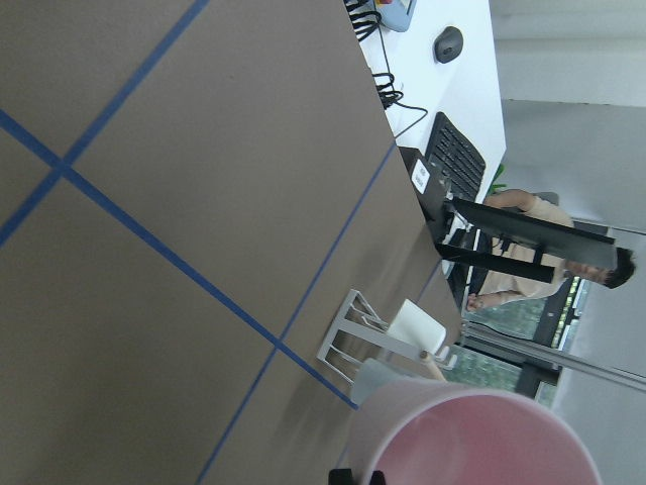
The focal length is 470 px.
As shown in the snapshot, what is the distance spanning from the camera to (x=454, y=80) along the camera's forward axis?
3.951ft

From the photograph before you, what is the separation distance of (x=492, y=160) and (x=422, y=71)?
658 mm

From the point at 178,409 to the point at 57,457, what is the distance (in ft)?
0.45

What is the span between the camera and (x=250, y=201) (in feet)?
1.84

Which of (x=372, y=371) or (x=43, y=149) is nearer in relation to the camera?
(x=43, y=149)

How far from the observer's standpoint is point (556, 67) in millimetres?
2218

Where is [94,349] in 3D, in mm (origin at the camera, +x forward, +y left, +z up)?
(436, 213, -97)

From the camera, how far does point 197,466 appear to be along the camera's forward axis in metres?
0.59

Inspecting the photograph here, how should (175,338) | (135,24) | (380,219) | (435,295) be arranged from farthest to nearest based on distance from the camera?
(435,295) > (380,219) > (175,338) > (135,24)

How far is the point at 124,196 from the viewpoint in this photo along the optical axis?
42.7 centimetres

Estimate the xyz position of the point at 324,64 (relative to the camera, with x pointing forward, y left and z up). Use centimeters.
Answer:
(61.3, -0.1, 23.6)

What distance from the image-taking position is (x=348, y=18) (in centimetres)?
63.1

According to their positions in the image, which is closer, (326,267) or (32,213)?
(32,213)

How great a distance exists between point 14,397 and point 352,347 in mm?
571

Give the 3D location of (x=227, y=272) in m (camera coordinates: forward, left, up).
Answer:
(0.557, 0.114, -0.032)

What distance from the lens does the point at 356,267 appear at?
2.649ft

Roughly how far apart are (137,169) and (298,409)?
1.596 feet

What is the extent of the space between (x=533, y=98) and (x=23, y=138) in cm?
228.5

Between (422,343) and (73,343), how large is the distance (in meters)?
0.50

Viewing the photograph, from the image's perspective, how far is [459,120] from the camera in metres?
1.29

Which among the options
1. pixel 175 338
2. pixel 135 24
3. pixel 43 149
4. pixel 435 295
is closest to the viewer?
pixel 43 149

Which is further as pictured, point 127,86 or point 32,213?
point 127,86

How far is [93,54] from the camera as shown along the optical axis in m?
0.38
